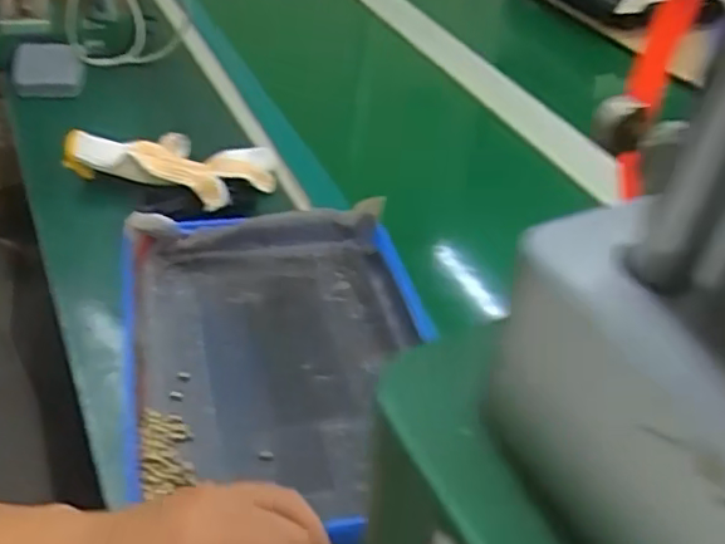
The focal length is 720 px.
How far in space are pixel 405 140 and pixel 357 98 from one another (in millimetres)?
149

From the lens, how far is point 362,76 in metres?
1.601

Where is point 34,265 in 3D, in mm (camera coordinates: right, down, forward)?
(-682, -13, 1495)

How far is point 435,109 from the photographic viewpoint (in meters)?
1.567

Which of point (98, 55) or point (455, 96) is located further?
point (455, 96)

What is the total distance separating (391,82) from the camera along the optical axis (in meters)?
1.549

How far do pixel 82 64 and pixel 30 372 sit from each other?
82.6 cm

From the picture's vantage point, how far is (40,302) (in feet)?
4.897

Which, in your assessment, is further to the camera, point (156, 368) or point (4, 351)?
point (4, 351)

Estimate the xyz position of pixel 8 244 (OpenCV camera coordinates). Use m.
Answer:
(-0.751, -0.058, 1.521)

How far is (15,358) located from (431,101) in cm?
103.4

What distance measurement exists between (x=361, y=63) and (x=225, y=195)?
91.6cm

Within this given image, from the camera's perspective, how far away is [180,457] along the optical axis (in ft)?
1.646

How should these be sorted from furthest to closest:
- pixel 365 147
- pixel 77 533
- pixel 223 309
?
pixel 365 147 → pixel 223 309 → pixel 77 533

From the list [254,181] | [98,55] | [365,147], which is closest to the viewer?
[254,181]

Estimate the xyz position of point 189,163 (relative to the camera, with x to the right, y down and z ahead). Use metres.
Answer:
(-0.181, -0.113, 0.751)

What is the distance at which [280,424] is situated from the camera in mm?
538

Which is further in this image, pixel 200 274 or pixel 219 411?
pixel 200 274

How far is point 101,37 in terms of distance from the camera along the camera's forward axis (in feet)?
3.330

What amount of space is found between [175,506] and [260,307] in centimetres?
29.1

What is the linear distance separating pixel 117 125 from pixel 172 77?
0.108 metres

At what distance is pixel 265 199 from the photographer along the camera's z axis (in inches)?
30.12

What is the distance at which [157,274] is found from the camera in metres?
0.651
